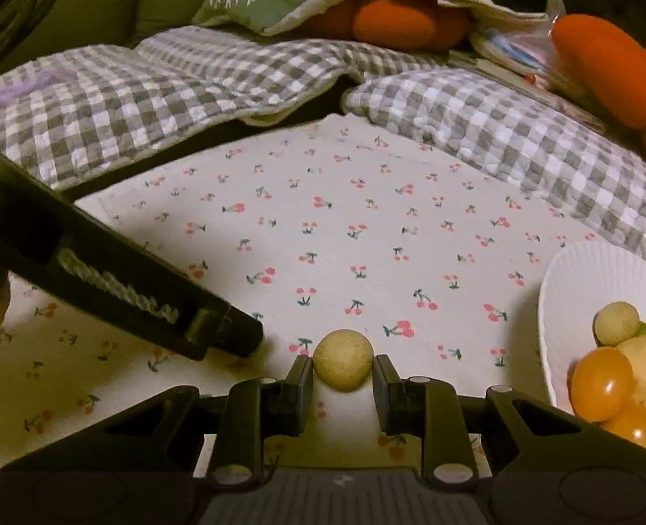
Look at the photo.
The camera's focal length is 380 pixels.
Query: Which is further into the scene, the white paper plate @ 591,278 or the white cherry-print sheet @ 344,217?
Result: white cherry-print sheet
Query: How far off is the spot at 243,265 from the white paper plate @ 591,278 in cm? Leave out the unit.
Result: 21.2
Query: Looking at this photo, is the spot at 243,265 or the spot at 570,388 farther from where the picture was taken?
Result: spot at 243,265
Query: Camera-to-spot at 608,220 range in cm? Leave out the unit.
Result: 27.2
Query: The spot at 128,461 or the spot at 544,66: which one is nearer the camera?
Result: spot at 128,461
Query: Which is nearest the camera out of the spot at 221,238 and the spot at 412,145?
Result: spot at 221,238
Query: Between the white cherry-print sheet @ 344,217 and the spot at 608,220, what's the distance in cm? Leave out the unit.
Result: 24.7
